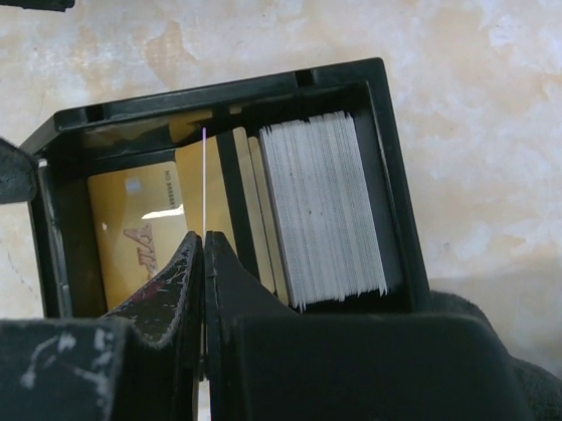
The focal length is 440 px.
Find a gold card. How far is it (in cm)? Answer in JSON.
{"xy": [137, 195], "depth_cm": 25.5}
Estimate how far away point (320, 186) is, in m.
0.201
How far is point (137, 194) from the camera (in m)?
0.255
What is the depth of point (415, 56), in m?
0.261
